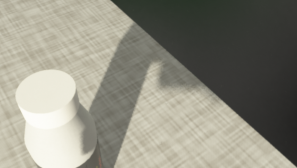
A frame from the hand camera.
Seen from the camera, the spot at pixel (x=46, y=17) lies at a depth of 397mm.
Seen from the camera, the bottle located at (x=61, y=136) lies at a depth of 160mm.
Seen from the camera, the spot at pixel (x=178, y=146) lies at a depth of 273mm.
